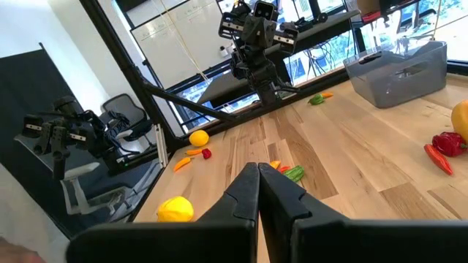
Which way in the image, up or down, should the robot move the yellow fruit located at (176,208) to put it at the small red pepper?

Up.

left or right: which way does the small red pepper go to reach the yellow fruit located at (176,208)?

Left.

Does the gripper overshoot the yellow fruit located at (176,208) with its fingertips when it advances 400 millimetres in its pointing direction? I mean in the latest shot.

Yes.

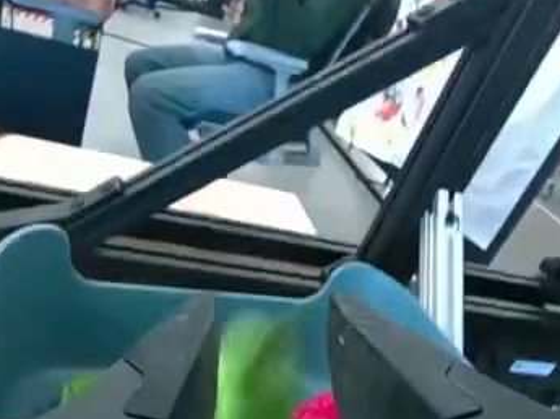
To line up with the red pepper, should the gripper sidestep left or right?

Right.

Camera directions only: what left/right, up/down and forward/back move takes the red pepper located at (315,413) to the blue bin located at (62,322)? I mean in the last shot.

Left by 121 millimetres / up by 50 millimetres / back by 21 millimetres.

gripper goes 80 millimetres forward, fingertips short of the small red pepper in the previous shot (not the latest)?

Yes.

